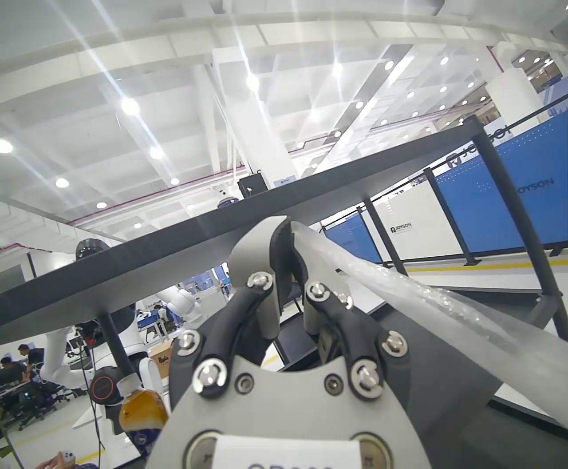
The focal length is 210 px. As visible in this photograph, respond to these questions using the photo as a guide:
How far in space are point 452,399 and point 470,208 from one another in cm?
242.0

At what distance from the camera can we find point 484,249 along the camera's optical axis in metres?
2.06

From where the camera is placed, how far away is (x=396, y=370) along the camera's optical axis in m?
0.06

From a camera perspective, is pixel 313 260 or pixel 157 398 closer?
pixel 313 260

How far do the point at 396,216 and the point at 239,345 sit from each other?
3199 mm

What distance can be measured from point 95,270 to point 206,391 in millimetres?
183

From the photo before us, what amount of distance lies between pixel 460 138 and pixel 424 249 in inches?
108.31

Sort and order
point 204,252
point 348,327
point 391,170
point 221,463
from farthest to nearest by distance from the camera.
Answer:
point 391,170
point 204,252
point 348,327
point 221,463

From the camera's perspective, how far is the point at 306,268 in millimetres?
100

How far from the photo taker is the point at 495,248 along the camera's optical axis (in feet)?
6.43

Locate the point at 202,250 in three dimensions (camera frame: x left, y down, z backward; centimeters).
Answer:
(9.7, 1.8, -23.3)

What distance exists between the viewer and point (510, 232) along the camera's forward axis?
5.889 ft

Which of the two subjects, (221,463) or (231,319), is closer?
(221,463)

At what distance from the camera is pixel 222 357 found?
0.213ft

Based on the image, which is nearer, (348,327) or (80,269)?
(348,327)

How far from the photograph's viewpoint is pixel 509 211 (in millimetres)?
347

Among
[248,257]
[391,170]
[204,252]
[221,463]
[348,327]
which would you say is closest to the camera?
[221,463]

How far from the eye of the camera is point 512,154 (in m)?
1.58

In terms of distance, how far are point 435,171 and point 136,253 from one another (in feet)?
9.11

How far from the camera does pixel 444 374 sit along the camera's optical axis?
1.017 ft

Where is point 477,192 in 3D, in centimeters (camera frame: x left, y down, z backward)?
(-177.5, -40.6, -192.8)

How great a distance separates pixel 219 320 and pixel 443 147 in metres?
0.40

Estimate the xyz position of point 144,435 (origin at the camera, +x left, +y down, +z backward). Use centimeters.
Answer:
(21.5, 29.6, -28.8)
